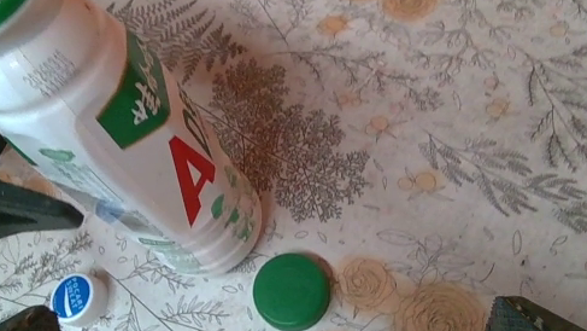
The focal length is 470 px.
**If the image is rotated 180 degrees, which side of the green cap at (292,289) does the white bottle at (80,97) end up on: right or left?
[a] left
[b] right**
b

**To find the white bottle at (80,97) in the image after spotting the green cap at (292,289), should I look right or left?
[a] right
[b] left**
b

**Counting pixel rows from the top of the image, which of the green cap at (292,289) or the white bottle at (80,97) has the higher row index?
[a] the white bottle
[b] the green cap**
b

